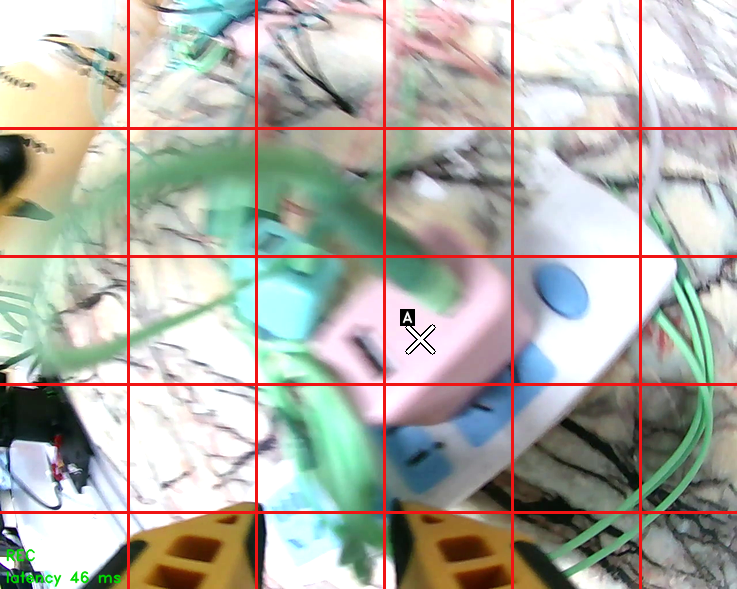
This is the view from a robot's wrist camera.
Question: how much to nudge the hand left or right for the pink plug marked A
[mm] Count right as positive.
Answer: +14

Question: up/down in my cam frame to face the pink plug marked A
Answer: up

